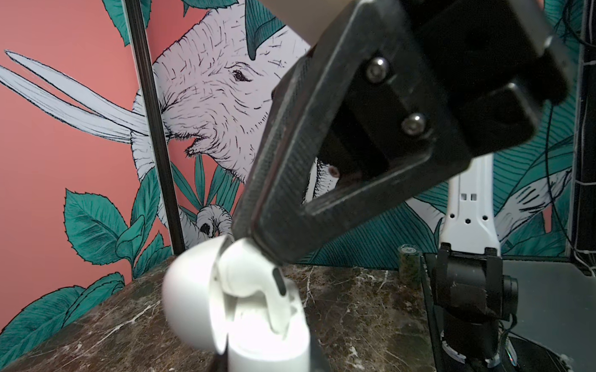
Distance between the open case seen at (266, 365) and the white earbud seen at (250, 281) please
It's about 0.02 m.
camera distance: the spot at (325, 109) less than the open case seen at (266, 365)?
no
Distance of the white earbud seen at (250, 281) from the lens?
The white earbud seen at (250, 281) sits about 0.08 m away.
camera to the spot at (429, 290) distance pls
That's 0.59 m.
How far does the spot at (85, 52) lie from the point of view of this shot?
Around 0.71 m.
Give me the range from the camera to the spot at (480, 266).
Around 0.37 m.
